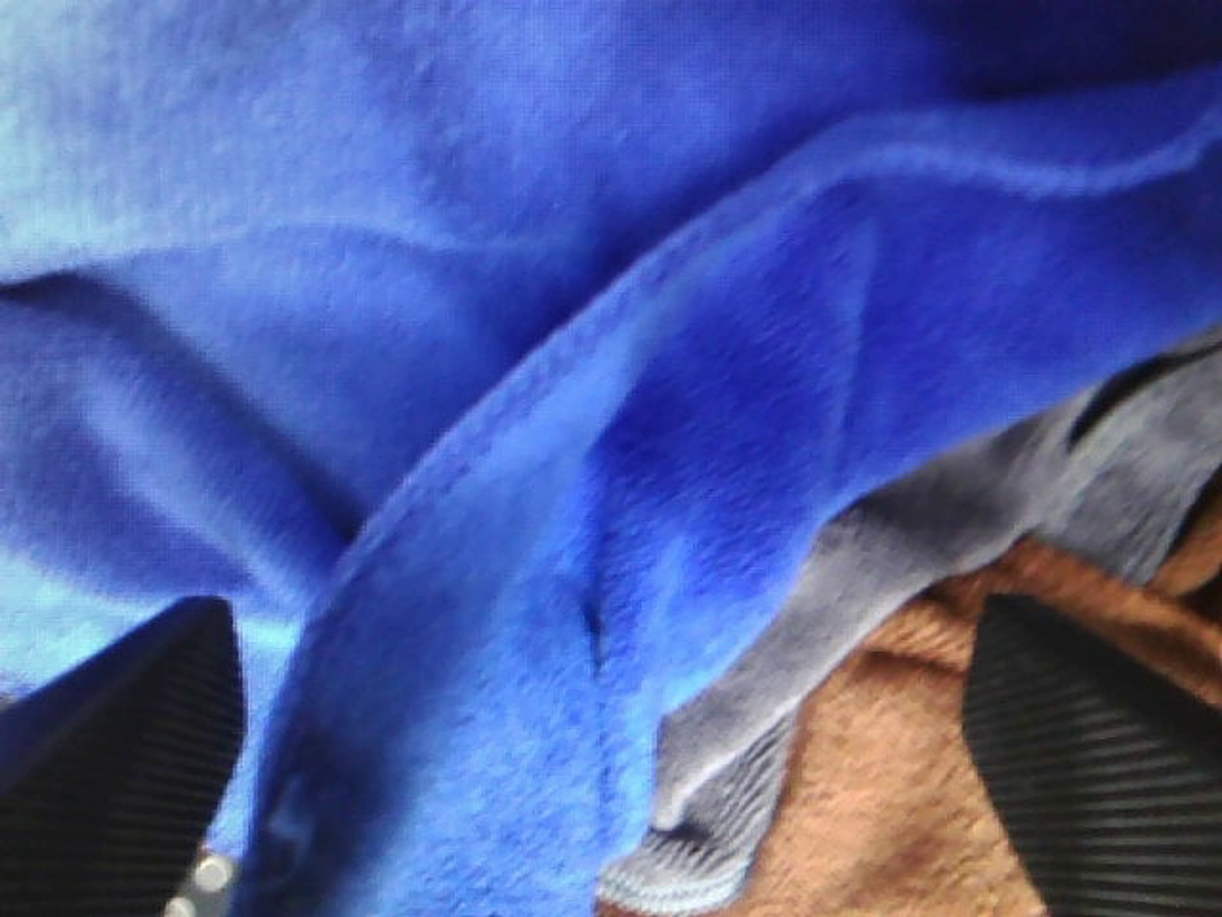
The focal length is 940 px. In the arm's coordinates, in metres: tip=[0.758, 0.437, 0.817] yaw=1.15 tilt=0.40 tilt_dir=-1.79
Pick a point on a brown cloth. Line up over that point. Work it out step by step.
Brown cloth: pixel (888, 830)
Spot straight below the gripper: (622, 639)
Gap right in the image ≈ 0.038 m
Gap up in the image ≈ -0.037 m
Image right, in the arm's axes = (cos(yaw), sin(yaw)) = (cos(1.15), sin(1.15)) = (0.408, 0.913)
Image up, in the arm's axes = (-sin(yaw), cos(yaw)) = (-0.913, 0.408)
Move = gap right × image right + gap up × image up = 0.038 × (0.408, 0.913) + (-0.037) × (-0.913, 0.408) = (0.049, 0.020) m
Target = tip + move = (0.758, 0.437) + (0.049, 0.020) = (0.807, 0.457) m
Distance to move = √(0.049² + 0.020²) = 0.053 m
Lined up to begin with (within 0.02 m)? 0.053 ≥ 0.02, so no
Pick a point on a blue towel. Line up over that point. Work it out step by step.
Blue towel: pixel (468, 339)
Spot straight below the gripper: (622, 639)
Gap right in the image ≈ -0.025 m
Gap up in the image ≈ 0.036 m
Image right, in the arm's axes = (cos(yaw), sin(yaw)) = (cos(1.15), sin(1.15)) = (0.408, 0.913)
Image up, in the arm's axes = (-sin(yaw), cos(yaw)) = (-0.913, 0.408)
Move = gap right × image right + gap up × image up = -0.025 × (0.408, 0.913) + 0.036 × (-0.913, 0.408) = (-0.043, -0.008) m
Target = tip + move = (0.758, 0.437) + (-0.043, -0.008) = (0.715, 0.429) m
Distance to move = √((-0.043)² + (-0.008)²) = 0.044 m
Lined up to begin with (within 0.02 m)? 0.044 ≥ 0.02, so no
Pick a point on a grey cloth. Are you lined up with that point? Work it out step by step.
Grey cloth: pixel (1104, 491)
Spot straight below the gripper: (622, 639)
Gap right in the image ≈ 0.057 m
Gap up in the image ≈ 0.017 m
Image right, in the arm's axes = (cos(yaw), sin(yaw)) = (cos(1.15), sin(1.15)) = (0.408, 0.913)
Image up, in the arm's axes = (-sin(yaw), cos(yaw)) = (-0.913, 0.408)
Move = gap right × image right + gap up × image up = 0.057 × (0.408, 0.913) + 0.017 × (-0.913, 0.408) = (0.008, 0.059) m
Target = tip + move = (0.758, 0.437) + (0.008, 0.059) = (0.766, 0.496) m
Distance to move = √(0.008² + 0.059²) = 0.060 m
Lined up (within 0.02 m)? 0.060 ≥ 0.02, so no
